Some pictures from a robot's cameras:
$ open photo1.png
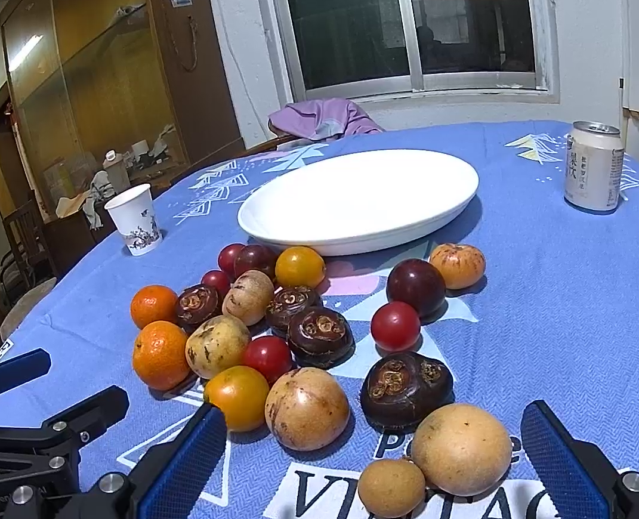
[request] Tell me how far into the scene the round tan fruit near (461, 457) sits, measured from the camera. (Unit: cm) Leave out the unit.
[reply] 12.2
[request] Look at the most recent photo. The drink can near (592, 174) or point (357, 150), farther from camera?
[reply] point (357, 150)
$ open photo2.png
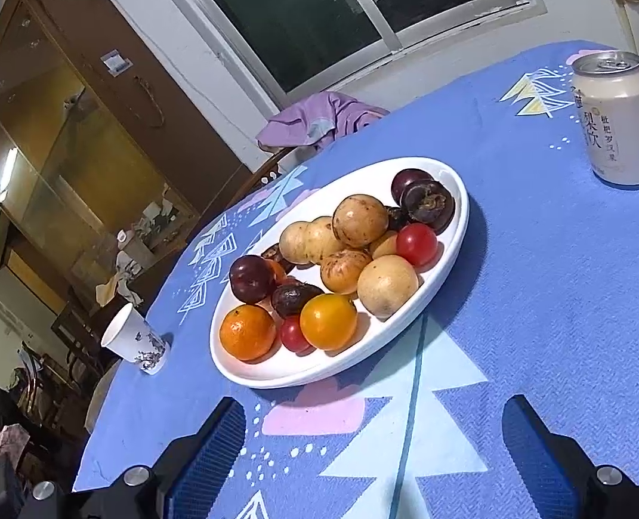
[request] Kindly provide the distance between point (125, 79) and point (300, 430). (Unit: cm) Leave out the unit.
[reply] 143.1
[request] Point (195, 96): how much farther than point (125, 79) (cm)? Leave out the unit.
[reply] 28.0
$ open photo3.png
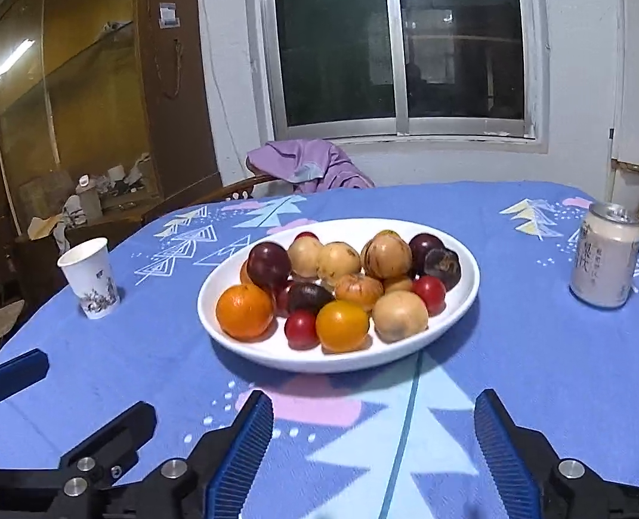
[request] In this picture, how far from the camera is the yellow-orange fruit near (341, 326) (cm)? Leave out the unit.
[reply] 25.5
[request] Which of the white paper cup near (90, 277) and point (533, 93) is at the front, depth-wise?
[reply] white paper cup near (90, 277)
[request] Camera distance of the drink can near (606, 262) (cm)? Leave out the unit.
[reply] 25.0
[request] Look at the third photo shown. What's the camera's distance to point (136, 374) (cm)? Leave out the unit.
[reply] 29.6
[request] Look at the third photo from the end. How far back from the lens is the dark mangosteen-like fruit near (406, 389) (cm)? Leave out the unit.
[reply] 16.6
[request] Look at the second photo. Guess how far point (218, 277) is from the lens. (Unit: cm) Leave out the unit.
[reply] 53.7
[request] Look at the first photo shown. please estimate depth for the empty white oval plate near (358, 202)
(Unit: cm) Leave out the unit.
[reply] 41.8
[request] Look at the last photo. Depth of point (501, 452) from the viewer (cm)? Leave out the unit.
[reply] 7.9
